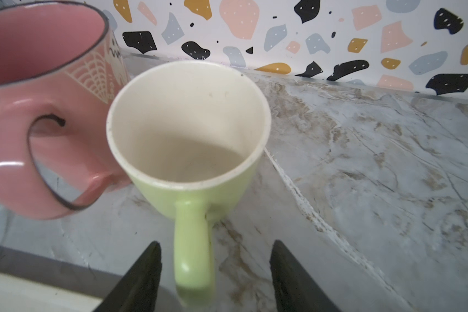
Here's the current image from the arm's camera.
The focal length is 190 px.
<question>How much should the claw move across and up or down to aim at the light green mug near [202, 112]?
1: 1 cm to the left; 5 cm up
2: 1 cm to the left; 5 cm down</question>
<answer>1</answer>
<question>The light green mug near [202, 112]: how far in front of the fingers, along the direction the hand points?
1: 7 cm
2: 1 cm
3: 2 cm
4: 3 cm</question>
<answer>1</answer>
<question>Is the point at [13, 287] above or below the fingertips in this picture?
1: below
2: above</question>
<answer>1</answer>
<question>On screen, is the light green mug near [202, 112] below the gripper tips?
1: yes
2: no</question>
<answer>2</answer>
